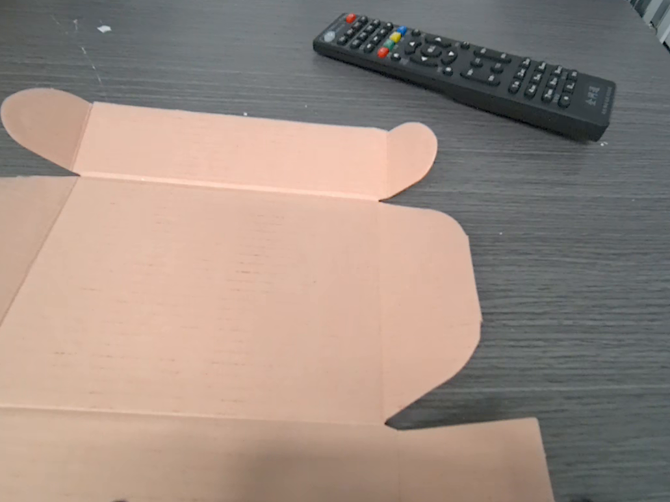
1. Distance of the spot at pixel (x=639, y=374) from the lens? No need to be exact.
The depth is 16 centimeters.
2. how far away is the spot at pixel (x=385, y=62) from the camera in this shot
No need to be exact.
I'd say 26 centimeters.
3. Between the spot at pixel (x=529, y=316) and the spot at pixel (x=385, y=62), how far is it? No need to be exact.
Somewhere around 16 centimeters.
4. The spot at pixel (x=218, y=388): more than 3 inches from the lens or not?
Yes
